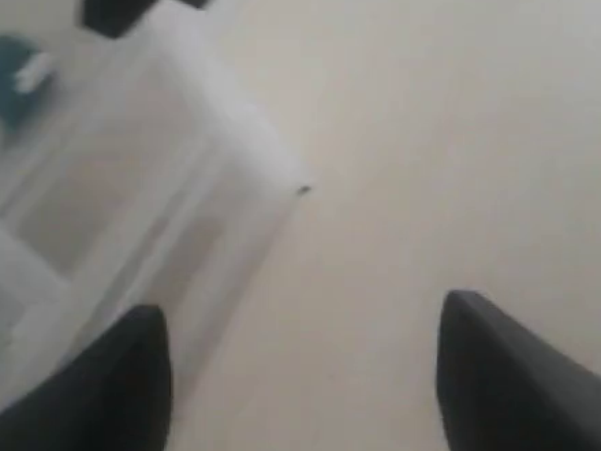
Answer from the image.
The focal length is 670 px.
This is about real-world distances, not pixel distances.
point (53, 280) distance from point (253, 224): 12.9 centimetres.
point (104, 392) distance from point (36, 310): 25.1 centimetres.
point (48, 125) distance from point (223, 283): 13.5 centimetres.
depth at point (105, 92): 34.3 centimetres.
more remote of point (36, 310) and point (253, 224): Point (253, 224).
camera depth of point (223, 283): 39.5 centimetres.
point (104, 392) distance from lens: 8.5 centimetres.
